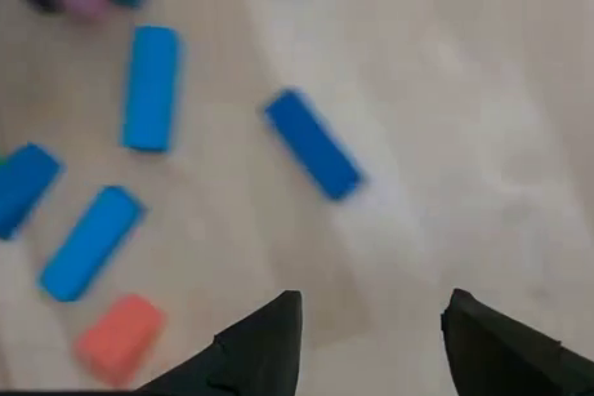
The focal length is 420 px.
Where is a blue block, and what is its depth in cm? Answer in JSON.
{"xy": [324, 159], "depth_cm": 24.4}
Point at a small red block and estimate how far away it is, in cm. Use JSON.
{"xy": [114, 343], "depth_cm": 24.1}
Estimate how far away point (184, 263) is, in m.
0.264
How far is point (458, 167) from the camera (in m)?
0.252
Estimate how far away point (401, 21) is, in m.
0.257
